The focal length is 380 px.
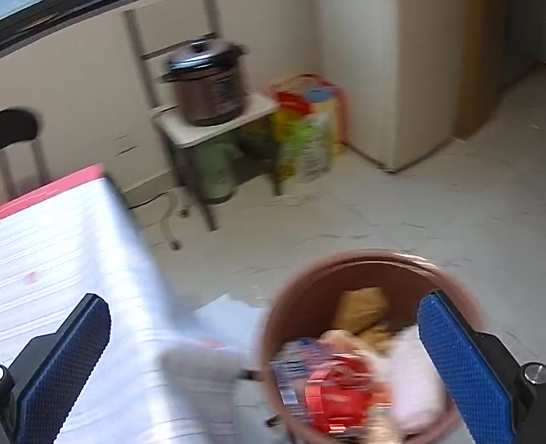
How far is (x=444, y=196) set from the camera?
1505 mm

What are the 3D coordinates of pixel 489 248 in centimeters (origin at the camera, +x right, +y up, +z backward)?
(81.3, -11.7, -127.6)

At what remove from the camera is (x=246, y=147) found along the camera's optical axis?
5.381 ft

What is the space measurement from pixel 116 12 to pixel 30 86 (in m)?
0.431

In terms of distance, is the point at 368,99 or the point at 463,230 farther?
the point at 368,99

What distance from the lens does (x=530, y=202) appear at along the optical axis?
55.15 inches

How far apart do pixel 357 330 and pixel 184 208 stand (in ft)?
4.260

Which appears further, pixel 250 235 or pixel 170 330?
pixel 250 235

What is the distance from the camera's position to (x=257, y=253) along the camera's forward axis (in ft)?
4.676

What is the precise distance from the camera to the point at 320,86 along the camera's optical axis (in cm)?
169.8

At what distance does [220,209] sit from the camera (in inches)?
63.81

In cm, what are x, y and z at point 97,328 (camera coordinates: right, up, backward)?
(-5.2, -3.3, -10.3)

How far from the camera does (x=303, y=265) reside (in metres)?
1.358

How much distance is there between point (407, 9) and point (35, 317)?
1.377m

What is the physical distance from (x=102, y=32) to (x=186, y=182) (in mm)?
788

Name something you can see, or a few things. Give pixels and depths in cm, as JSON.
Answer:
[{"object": "brown bin", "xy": [361, 269], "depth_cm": 47.7}]

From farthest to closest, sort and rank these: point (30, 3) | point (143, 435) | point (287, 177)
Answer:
1. point (287, 177)
2. point (30, 3)
3. point (143, 435)

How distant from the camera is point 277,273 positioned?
1.348m
